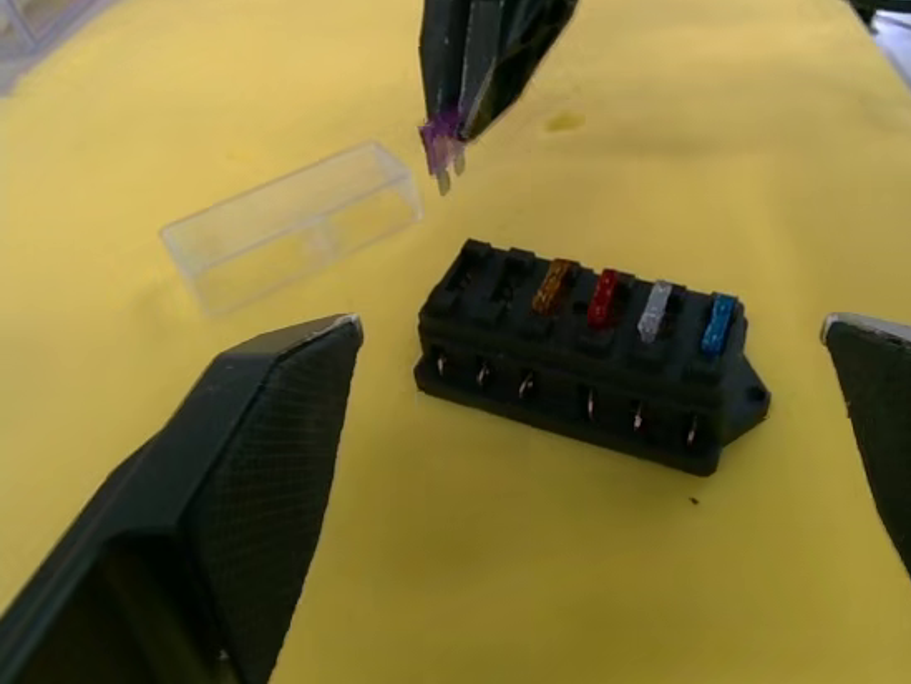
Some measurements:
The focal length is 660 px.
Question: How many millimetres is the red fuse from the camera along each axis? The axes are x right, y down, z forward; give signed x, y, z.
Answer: 19, 8, 187

